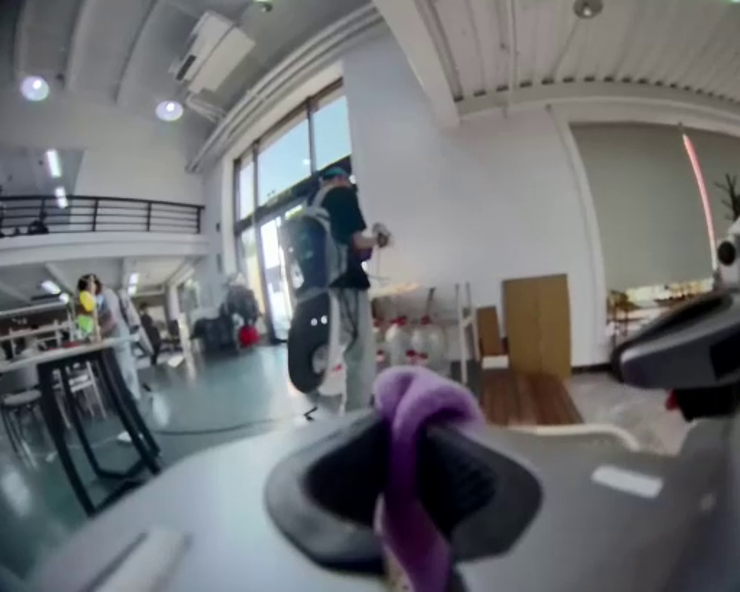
[INFO] camera range to the spot at pixel (349,404): 1.12 metres
[INFO] camera range to the spot at pixel (506,300): 1.77 metres
[INFO] camera range to the spot at pixel (272,340): 4.05 metres
[INFO] camera range to the spot at pixel (452,213): 1.94 metres
[INFO] camera range to the spot at pixel (235,361): 3.29 metres
[INFO] camera range to the spot at pixel (572,204): 1.39 metres
[INFO] the spot at pixel (278,180) distance to camera: 3.67 metres
